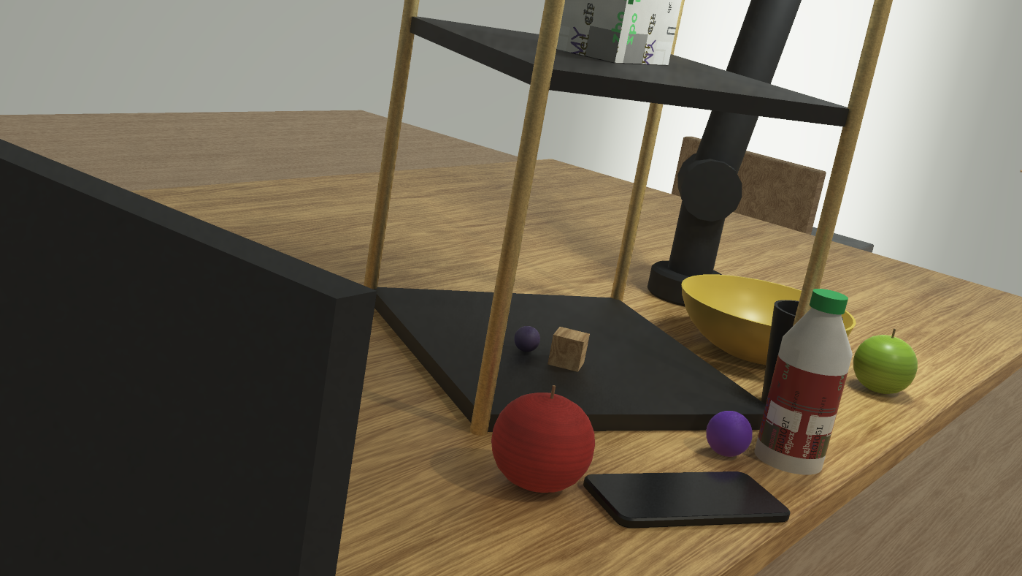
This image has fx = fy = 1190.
The real-world distance between the bottle at <807, 388> and the phone at <685, 499> is approximately 16.6 cm.
Between the ball at <728, 433> and point <678, 395>, the distance is 10.8 cm.
Measured from the camera, the phone at <685, 499> is 91.8 cm away.
The estimated depth of the bottle at <807, 388> from the camera is 100.6 cm.
The ball at <728, 433> has a depth from the camera of 101.6 cm.
From the viewpoint of this photo, point <679, 338> is 135.0 cm away.
